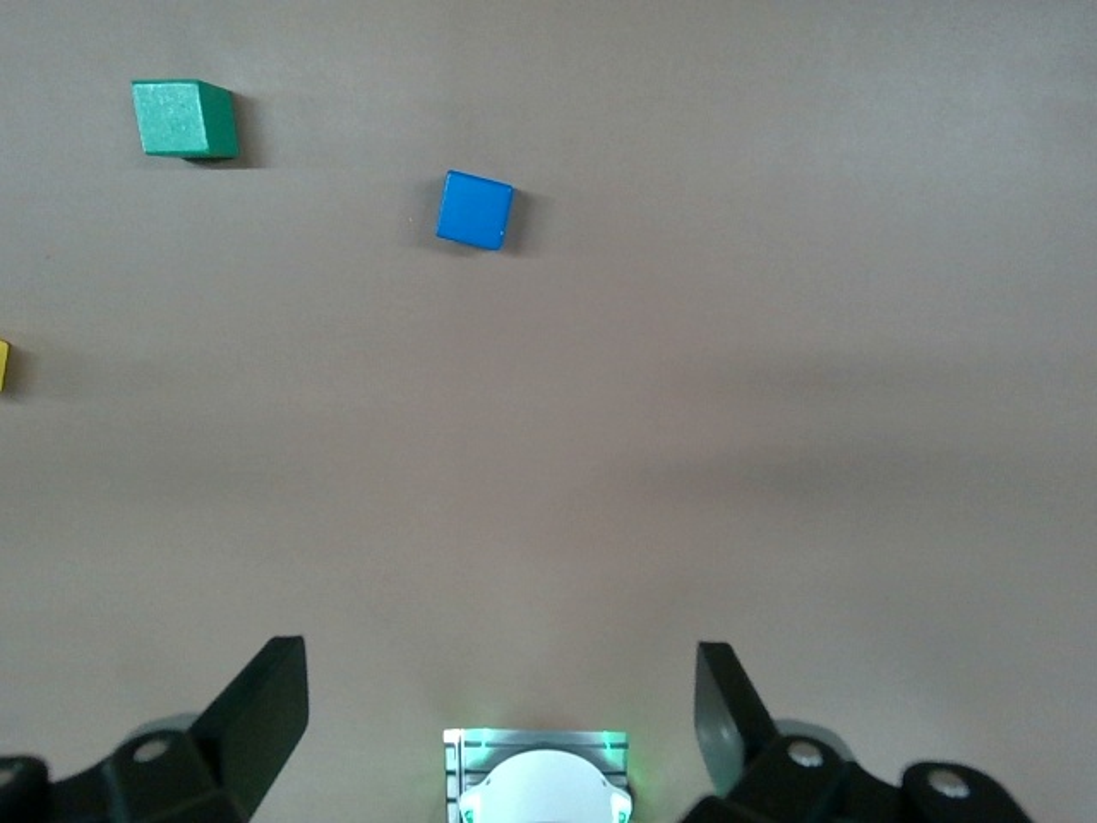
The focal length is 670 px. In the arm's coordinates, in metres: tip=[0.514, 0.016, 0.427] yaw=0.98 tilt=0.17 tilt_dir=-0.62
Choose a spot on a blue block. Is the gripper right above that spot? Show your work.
Blue block: at (473, 213)
Where the gripper would land: (537, 345)
Offset right in the image ≈ -0.045 m
Offset up in the image ≈ 0.110 m
Image right, in the arm's axes = (cos(yaw), sin(yaw)) = (cos(0.98), sin(0.98)) = (0.557, 0.830)
Image up, in the arm's axes = (-sin(yaw), cos(yaw)) = (-0.830, 0.557)
Move = offset right * image right + offset up * image up = -0.045 * (0.557, 0.830) + 0.110 * (-0.830, 0.557) = (-0.116, 0.024) m
New position = tip + move = (0.514, 0.016) + (-0.116, 0.024) = (0.398, 0.040) m
Distance to move = sqrt((-0.116)^2 + 0.024^2) = 0.118 m
Lined up (within 0.02 m)? 0.118 >= 0.02, so no
